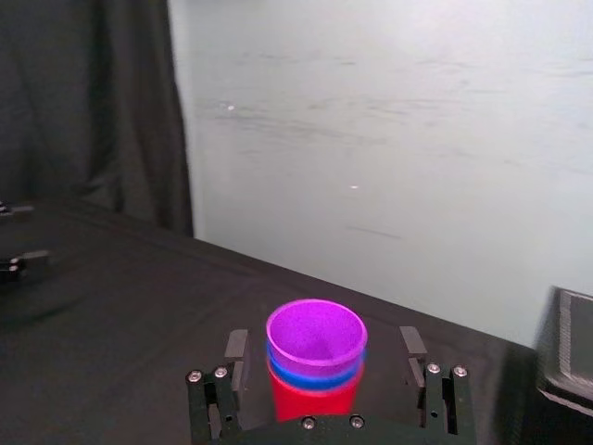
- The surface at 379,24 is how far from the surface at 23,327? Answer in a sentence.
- My estimate is 67.1 cm.
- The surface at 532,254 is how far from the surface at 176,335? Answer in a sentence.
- My estimate is 57.1 cm.
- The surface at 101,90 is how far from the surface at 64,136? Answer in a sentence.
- My estimate is 12.8 cm.
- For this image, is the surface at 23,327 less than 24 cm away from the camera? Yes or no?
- no
